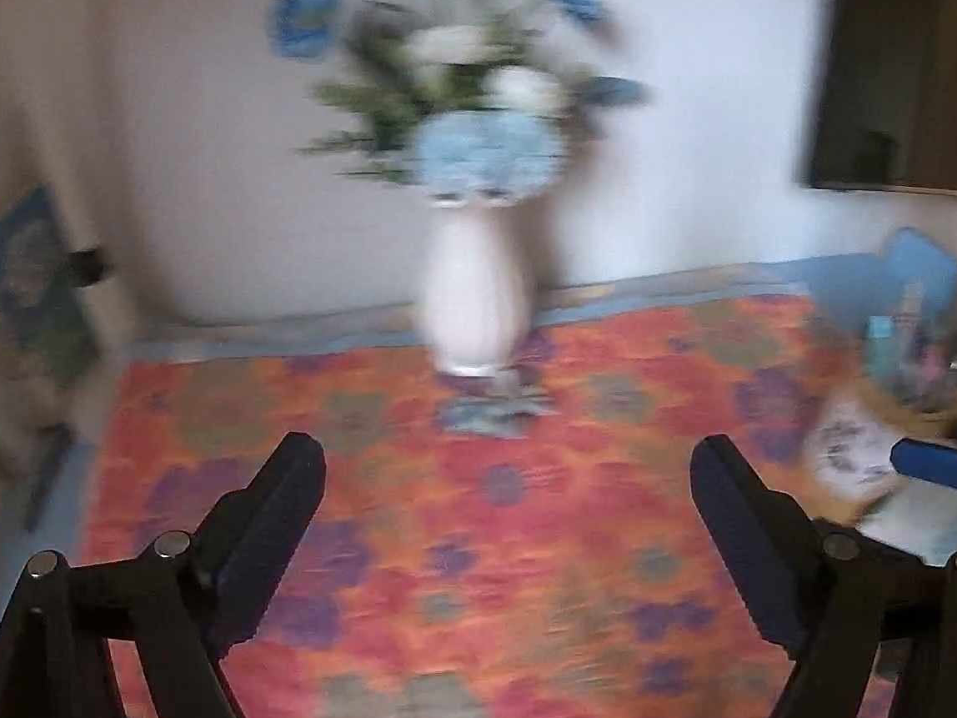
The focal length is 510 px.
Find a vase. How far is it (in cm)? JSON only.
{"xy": [473, 316], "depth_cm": 40.2}
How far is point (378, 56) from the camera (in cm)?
35.6
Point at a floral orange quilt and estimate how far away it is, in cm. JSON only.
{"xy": [497, 632], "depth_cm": 25.8}
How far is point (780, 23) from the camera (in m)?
0.444
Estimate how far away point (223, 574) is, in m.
0.062
